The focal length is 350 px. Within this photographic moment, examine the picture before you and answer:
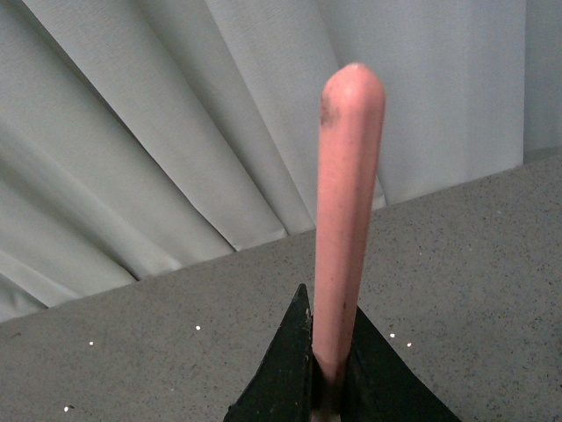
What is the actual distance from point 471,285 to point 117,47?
39.2 centimetres

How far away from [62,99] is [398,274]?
38.7 cm

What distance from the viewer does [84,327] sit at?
21.46 inches

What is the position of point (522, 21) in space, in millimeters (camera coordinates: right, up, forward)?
(215, 173, 309)

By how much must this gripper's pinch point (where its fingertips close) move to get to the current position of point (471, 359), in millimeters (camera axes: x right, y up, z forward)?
(161, -105, 207)

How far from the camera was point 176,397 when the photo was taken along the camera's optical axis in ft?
1.323

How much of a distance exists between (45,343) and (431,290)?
58.7 centimetres

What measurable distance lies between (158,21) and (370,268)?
33.0cm

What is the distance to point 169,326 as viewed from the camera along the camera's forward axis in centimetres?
47.6

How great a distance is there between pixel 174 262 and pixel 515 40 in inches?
19.47

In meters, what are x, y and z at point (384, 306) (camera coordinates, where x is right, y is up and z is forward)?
(0.110, -0.097, 0.372)

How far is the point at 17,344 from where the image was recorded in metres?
0.586

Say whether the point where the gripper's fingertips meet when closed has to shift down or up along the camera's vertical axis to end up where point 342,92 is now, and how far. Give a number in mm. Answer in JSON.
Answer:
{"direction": "up", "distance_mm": 40}

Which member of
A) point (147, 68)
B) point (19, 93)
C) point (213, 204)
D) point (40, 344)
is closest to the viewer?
point (147, 68)

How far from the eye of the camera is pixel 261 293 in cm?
44.9

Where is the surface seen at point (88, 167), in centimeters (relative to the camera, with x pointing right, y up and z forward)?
(-21.5, 5.3, 38.7)

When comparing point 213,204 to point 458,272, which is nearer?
point 458,272

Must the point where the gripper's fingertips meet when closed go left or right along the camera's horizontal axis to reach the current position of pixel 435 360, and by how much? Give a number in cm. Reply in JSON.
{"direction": "right", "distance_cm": 13.4}

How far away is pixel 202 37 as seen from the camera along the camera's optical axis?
12.27 inches

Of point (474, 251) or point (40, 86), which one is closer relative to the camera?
point (40, 86)

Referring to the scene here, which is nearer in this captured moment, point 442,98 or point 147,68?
point 147,68

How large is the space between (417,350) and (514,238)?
156 mm

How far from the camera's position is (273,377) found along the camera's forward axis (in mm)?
65

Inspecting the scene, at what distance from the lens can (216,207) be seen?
431mm

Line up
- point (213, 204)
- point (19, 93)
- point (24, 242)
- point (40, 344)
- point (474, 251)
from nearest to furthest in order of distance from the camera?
point (19, 93) < point (474, 251) < point (213, 204) < point (24, 242) < point (40, 344)

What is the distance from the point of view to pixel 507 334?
0.308 metres

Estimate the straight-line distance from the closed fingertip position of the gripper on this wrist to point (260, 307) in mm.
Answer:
350
